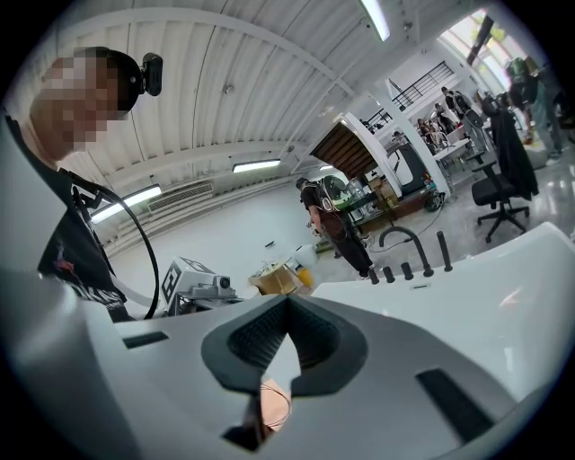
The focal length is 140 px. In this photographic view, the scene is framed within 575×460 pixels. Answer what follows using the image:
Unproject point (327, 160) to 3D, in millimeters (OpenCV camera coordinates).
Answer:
(1243, -2119, 3920)

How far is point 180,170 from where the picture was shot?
1.714 m

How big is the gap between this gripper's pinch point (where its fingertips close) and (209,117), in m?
2.114

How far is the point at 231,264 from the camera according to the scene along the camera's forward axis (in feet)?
9.198

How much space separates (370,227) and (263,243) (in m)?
2.608

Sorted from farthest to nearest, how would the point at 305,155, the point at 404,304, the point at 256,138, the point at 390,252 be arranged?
the point at 305,155, the point at 256,138, the point at 390,252, the point at 404,304

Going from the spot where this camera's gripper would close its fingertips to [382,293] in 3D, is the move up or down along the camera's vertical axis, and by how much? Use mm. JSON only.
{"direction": "down", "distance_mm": 287}

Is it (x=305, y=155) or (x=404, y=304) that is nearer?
(x=404, y=304)

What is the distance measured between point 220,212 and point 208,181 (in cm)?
91.0

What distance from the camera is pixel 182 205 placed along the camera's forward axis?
6.897ft

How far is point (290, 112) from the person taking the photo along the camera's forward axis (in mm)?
1969

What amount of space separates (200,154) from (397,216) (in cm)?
374.8

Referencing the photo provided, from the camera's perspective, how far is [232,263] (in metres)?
2.812

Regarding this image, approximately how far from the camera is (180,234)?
2.415 metres

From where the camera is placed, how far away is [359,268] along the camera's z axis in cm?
156.7

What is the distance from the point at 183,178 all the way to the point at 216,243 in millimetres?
1486

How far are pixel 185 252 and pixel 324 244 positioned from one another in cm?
346.6

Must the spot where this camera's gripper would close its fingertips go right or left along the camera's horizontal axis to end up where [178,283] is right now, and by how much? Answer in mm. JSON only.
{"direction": "left", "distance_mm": 126}

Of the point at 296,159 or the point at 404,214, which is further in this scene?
the point at 296,159

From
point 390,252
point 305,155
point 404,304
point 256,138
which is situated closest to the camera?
point 404,304

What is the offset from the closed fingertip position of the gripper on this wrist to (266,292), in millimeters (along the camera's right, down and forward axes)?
(-372, 1085, 2109)

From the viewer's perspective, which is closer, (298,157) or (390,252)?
(390,252)

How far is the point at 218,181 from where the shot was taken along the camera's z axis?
2.609 m

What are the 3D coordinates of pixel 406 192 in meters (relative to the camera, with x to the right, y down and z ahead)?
(2.638, -0.775, 2.394)

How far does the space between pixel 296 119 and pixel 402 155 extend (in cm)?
231.0

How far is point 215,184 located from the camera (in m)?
2.630

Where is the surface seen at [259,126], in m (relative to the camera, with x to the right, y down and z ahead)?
(-0.485, -1.705, 1.938)
